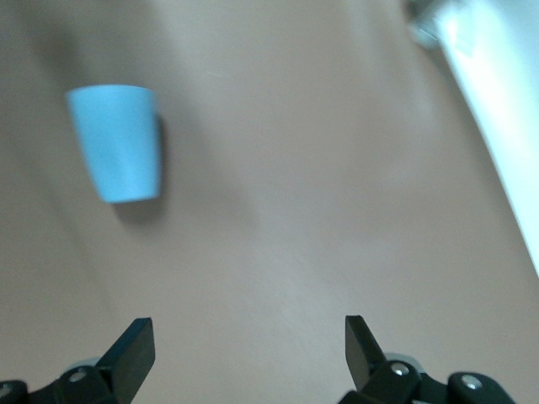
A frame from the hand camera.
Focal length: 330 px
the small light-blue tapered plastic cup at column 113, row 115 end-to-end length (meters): 0.112
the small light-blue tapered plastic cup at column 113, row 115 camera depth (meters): 0.306
